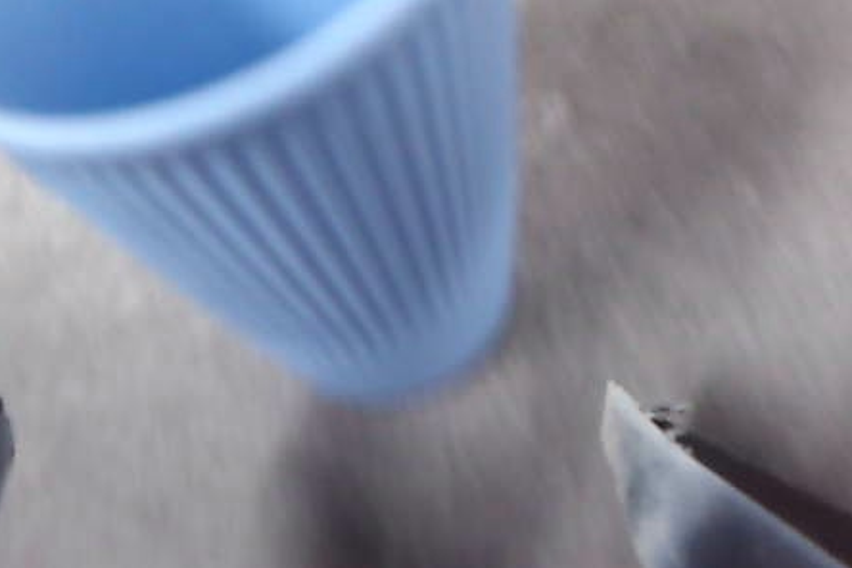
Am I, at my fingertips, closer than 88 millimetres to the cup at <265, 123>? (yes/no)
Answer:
yes
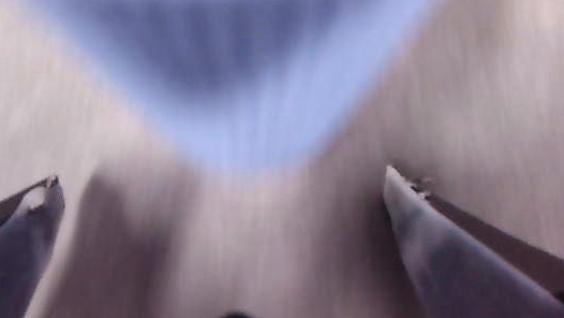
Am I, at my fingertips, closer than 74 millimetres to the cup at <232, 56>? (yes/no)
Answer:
yes
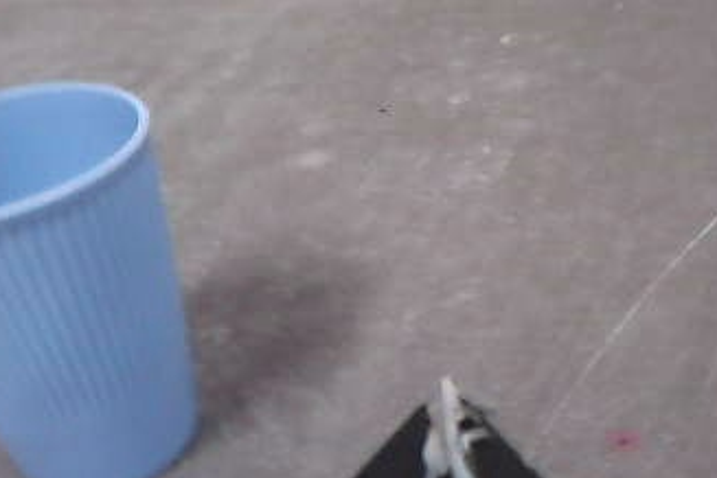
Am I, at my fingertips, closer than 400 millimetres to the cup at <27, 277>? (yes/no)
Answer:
yes
